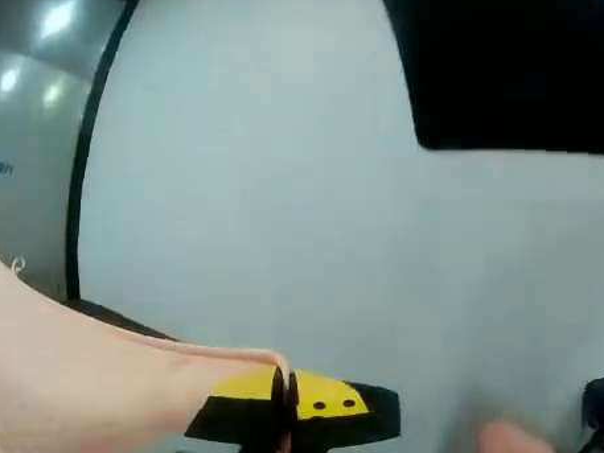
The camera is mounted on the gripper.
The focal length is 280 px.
What is the depth value of the surface at <274, 71> in centimeters? Just the number. 65.0
Camera distance of the surface at <341, 24> in centimeters? Just the number. 59.3
Range to the surface at <85, 90> in centimeters? Just the number. 83.4
Quick check: how far is the surface at <341, 24> from the surface at <415, 349> in centimeters? Just the number. 81.7
What depth would a depth sensor at the camera report for the surface at <140, 213> in centimeters? Just the number. 77.4
At what distance from the camera does the surface at <156, 29> appear in centimeters? Just the number. 81.1
